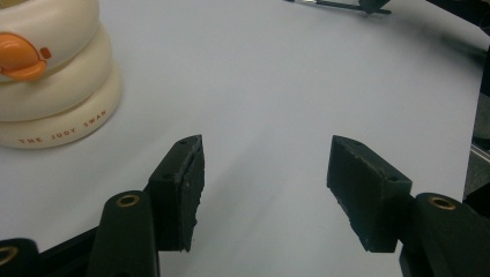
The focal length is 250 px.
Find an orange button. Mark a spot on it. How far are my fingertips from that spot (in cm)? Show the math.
Where the fingertips would meet: at (266, 155), depth ≈ 11.4 cm
Orange button: at (22, 66), depth ≈ 11.7 cm
Forward = object depth − fingertip depth = 11.7 − 11.4 = 0.3 cm
Right of the fingertips ≈ -11.4 cm
Down from the fingertips ≈ -4.1 cm
Straight-line distance = √(forward² + right² + down²) = √(0.3² + (-11.4)² + (-4.1)²) = 12.1 cm
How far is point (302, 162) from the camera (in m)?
0.22
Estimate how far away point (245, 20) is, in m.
0.31
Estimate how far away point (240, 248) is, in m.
0.17
